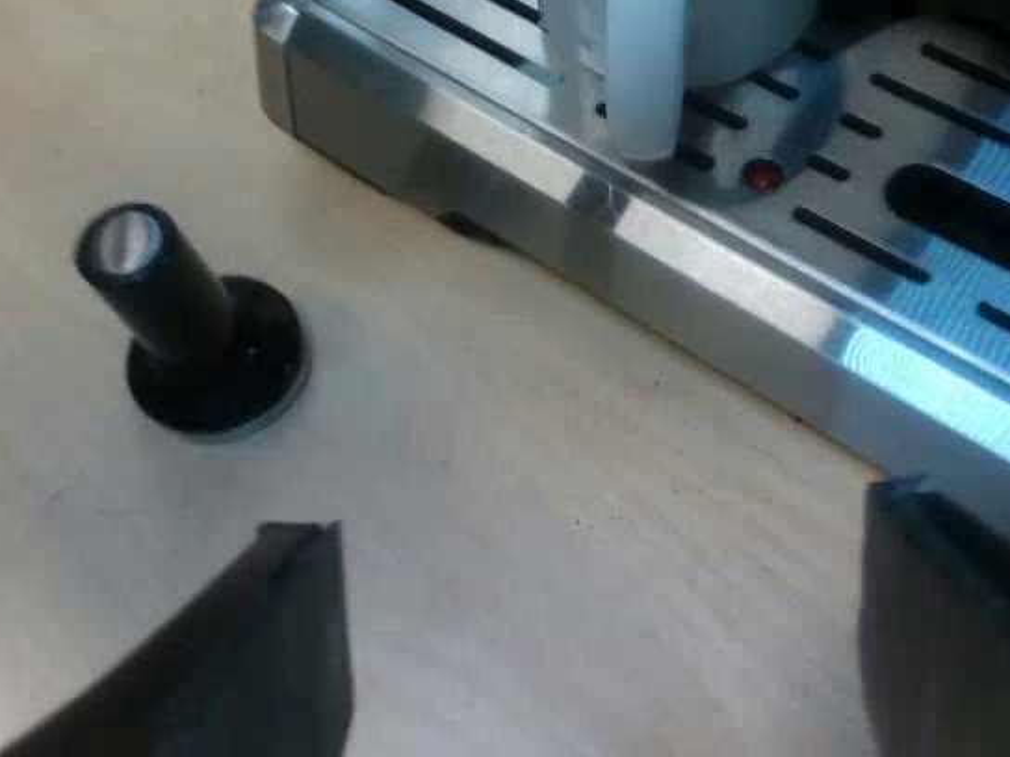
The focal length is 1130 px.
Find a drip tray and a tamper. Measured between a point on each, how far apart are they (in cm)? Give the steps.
Drip tray: at (895, 229), depth ~ 27.7 cm
Tamper: at (220, 353), depth ~ 31.3 cm
Gap across the image ~ 17.8 cm
Depth gap = 31.3 - 27.7 = 3.6 cm
Distance = sqrt(gap across the image**2 + depth gap**2) = sqrt(17.8**2 + 3.6**2) = 18.2 cm
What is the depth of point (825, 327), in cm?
26.9
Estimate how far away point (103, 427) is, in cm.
32.8
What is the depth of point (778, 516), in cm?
30.1
